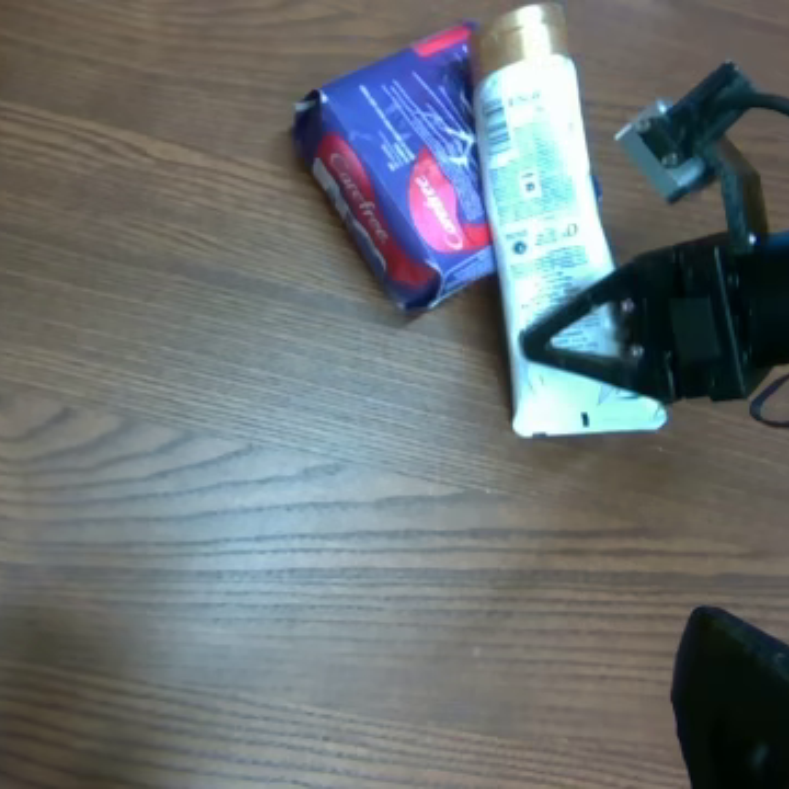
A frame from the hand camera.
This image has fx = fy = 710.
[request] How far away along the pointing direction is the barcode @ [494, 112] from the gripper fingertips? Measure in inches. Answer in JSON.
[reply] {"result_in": 11.9}
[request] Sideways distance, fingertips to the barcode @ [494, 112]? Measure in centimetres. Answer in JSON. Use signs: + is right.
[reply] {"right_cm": 9.9}
